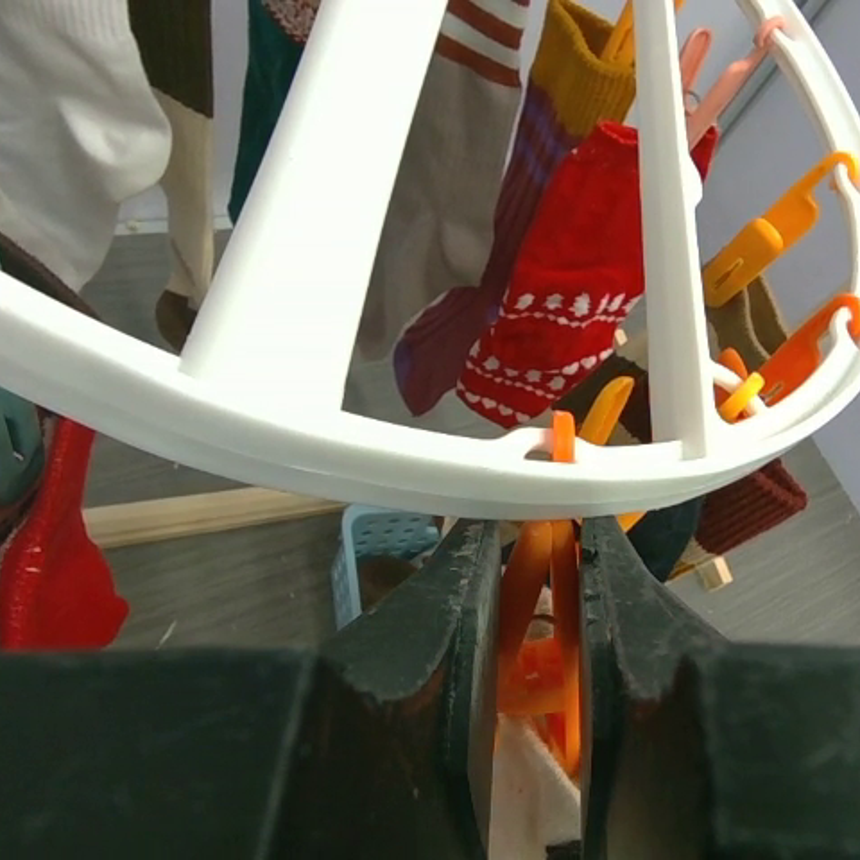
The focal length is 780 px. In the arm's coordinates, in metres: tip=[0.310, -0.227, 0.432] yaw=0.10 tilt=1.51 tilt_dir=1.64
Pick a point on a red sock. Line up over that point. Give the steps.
Red sock: pixel (576, 291)
Going straight down, the gripper lands at: (532, 527)
Gap right in the image ≈ 0.065 m
Gap up in the image ≈ 0.188 m
Image right, in the arm's axes = (cos(yaw), sin(yaw)) = (cos(0.10), sin(0.10)) = (0.995, 0.100)
Image up, in the arm's axes = (-sin(yaw), cos(yaw)) = (-0.100, 0.995)
Move = gap right · image right + gap up · image up = 0.065 · (0.995, 0.100) + 0.188 · (-0.100, 0.995) = (0.046, 0.194) m
Target = tip + move = (0.310, -0.227) + (0.046, 0.194) = (0.356, -0.033) m
Length of the move = √(0.046² + 0.194²) = 0.199 m
Lined up to begin with (within 0.02 m)? 0.199 ≥ 0.02, so no
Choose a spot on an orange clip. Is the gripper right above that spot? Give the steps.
Orange clip: pixel (791, 377)
Going straight down, the gripper lands at: (532, 527)
Gap right in the image ≈ 0.061 m
Gap up in the image ≈ 0.047 m
Image right, in the arm's axes = (cos(yaw), sin(yaw)) = (cos(0.10), sin(0.10)) = (0.995, 0.100)
Image up, in the arm's axes = (-sin(yaw), cos(yaw)) = (-0.100, 0.995)
Move = gap right · image right + gap up · image up = 0.061 · (0.995, 0.100) + 0.047 · (-0.100, 0.995) = (0.056, 0.053) m
Target = tip + move = (0.310, -0.227) + (0.056, 0.053) = (0.366, -0.174) m
Length of the move = √(0.056² + 0.053²) = 0.077 m
Lined up (within 0.02 m)? 0.077 ≥ 0.02, so no
